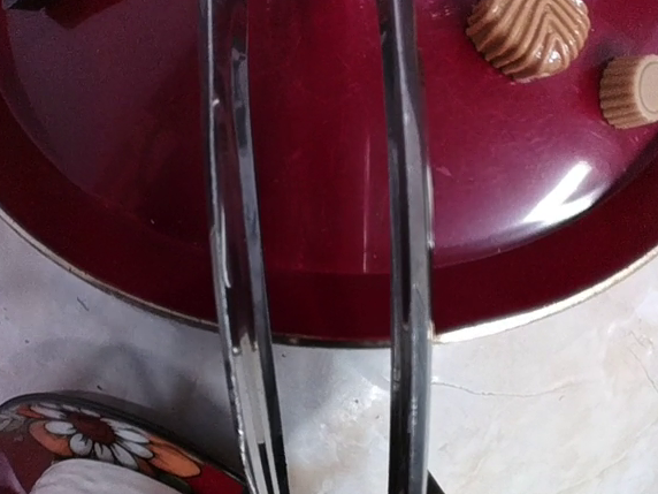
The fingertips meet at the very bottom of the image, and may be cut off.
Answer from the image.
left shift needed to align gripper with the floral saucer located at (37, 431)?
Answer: yes
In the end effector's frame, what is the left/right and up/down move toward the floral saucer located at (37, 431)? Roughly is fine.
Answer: 12 centimetres to the left / 2 centimetres down
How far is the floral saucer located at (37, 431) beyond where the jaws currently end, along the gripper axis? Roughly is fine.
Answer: 2 centimetres
